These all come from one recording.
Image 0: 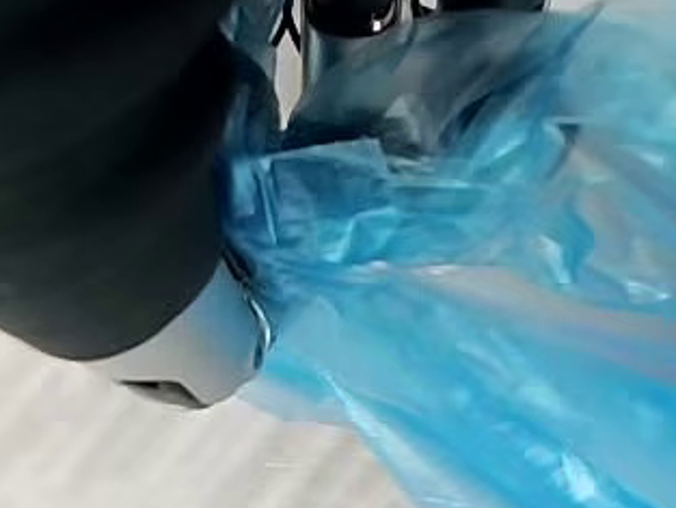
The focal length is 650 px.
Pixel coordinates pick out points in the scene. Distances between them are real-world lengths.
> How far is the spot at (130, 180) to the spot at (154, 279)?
approximately 1.9 cm
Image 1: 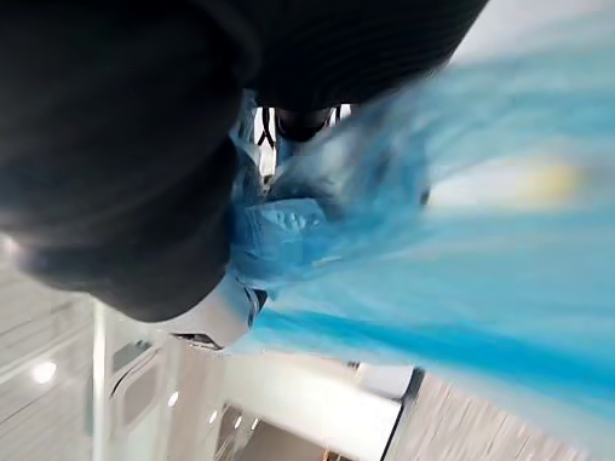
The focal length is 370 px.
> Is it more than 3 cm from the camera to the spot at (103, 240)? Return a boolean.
true
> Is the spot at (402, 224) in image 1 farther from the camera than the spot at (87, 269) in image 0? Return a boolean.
true
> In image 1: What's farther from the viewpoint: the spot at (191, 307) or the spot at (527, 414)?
the spot at (527, 414)
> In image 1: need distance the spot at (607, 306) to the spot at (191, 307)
approximately 10.3 cm
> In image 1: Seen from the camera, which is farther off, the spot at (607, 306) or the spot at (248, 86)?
the spot at (607, 306)
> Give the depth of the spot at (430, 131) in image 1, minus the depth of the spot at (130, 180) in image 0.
3.1 cm
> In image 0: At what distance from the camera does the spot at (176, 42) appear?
approximately 5.8 cm
